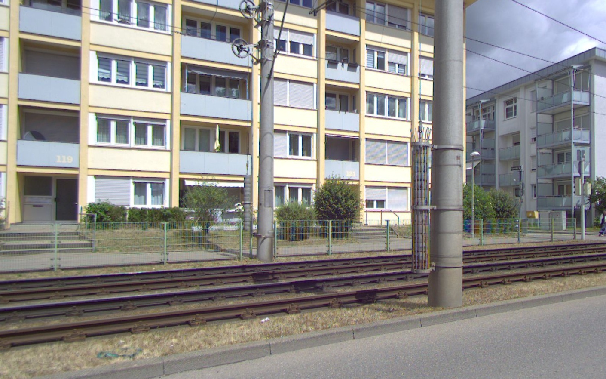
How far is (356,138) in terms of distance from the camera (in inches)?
949

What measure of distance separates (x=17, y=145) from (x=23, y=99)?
6.02ft

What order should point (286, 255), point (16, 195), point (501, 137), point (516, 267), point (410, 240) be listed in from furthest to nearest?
point (501, 137) → point (16, 195) → point (286, 255) → point (516, 267) → point (410, 240)

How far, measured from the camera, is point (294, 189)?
22941 mm

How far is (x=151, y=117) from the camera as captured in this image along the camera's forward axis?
1998 cm

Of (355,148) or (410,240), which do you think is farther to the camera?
(355,148)

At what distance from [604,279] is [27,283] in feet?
38.2

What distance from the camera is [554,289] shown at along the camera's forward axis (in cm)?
645

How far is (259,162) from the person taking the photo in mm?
12755

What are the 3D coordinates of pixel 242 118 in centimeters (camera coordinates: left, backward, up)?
(298, -2138, 339)

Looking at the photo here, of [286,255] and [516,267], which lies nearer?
[516,267]

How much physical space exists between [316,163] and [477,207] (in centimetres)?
883

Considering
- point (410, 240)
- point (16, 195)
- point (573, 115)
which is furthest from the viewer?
point (573, 115)

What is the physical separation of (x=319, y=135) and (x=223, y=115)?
5.17 metres

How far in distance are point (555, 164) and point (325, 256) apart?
3010cm

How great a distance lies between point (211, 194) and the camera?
16.0 metres

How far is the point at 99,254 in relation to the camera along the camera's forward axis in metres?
12.6

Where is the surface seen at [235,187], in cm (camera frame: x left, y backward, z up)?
(348, -2220, 9)

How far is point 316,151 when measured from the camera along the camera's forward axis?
2296 cm

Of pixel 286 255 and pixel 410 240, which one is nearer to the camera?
pixel 410 240

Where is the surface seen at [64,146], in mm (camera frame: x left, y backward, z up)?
(10002, -18308, 1737)

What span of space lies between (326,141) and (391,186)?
4.65 metres

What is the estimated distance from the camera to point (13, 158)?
1759 cm
